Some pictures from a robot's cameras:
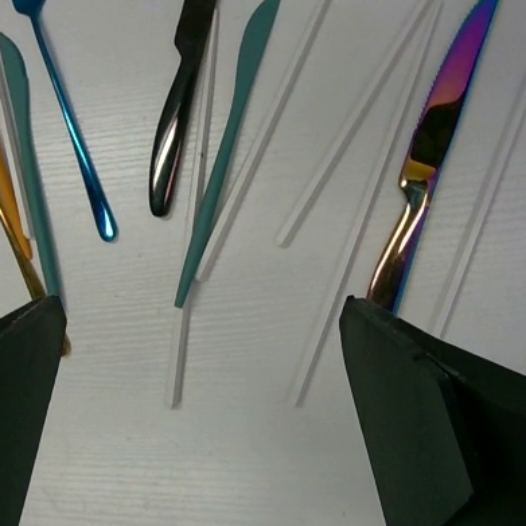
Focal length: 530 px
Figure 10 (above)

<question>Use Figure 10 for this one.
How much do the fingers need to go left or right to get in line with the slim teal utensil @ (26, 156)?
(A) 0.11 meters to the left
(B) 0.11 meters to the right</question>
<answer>A</answer>
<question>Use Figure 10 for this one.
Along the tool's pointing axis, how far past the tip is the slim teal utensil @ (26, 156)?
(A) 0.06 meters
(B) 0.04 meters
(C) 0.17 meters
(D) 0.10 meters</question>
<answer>C</answer>
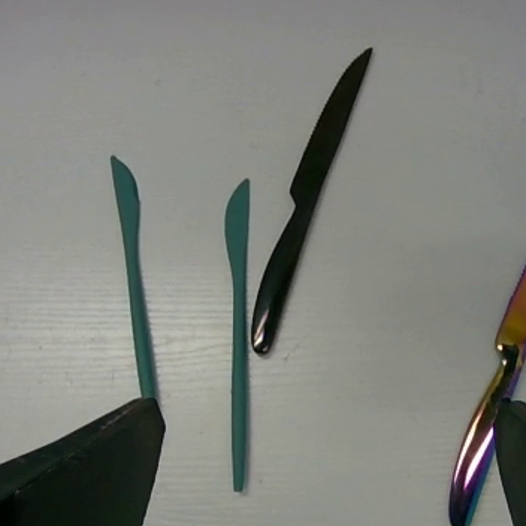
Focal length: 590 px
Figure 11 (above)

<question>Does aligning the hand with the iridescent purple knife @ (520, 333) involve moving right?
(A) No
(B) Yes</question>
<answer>B</answer>
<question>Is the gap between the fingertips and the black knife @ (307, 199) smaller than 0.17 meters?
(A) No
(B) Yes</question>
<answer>A</answer>
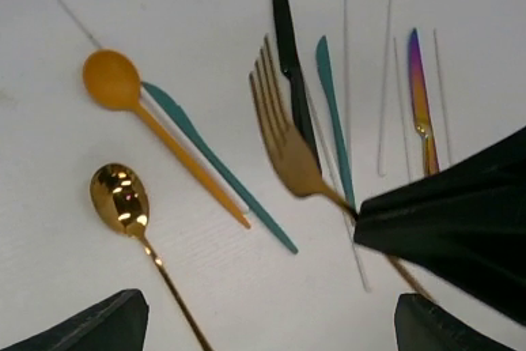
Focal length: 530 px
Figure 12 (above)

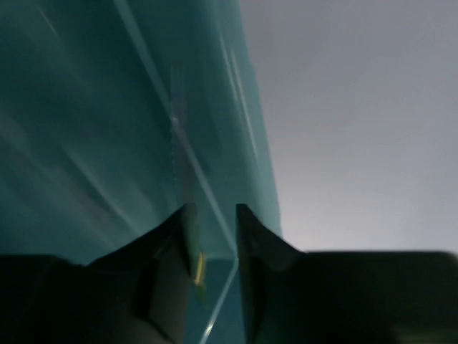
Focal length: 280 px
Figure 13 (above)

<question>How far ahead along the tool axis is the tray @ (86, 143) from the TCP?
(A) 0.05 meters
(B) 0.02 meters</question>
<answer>B</answer>
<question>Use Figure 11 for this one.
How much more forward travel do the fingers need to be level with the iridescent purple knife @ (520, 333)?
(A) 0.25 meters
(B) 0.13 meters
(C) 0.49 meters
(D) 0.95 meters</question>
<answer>B</answer>
